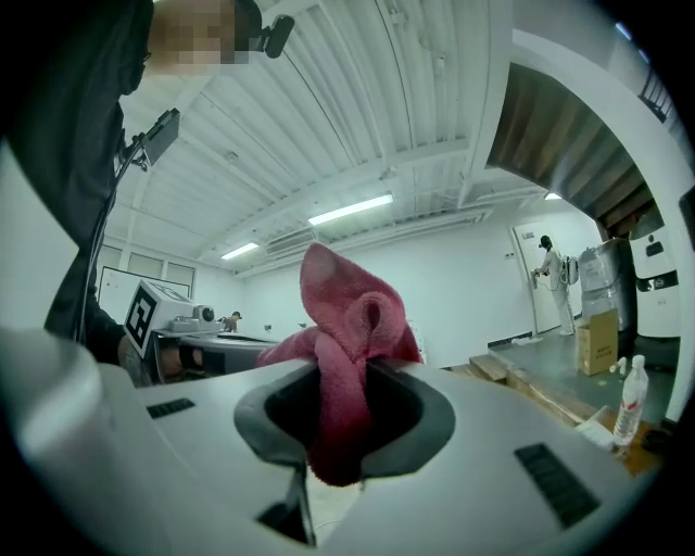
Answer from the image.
Question: Identify whichever of the spot at pixel x=249, y=153 and the spot at pixel x=339, y=378 lies farther from the camera.
Answer: the spot at pixel x=249, y=153

Question: Estimate how far the spot at pixel x=249, y=153 lies from the spot at pixel x=446, y=202 in the physical scene.
Answer: roughly 2.98 m

Question: If I'm looking through this camera, how far away is the spot at pixel x=446, y=202?
Answer: roughly 2.44 m

Question: Roughly how far is the spot at pixel x=267, y=194 from the spot at pixel x=217, y=236 in the actual scene?
Answer: roughly 1.71 m

Question: From where this photo was taken, how far away is the spot at pixel x=217, y=236?
Answer: roughly 2.78 m

Question: Looking at this photo, what's the depth of the spot at pixel x=418, y=266?
Answer: roughly 2.87 m

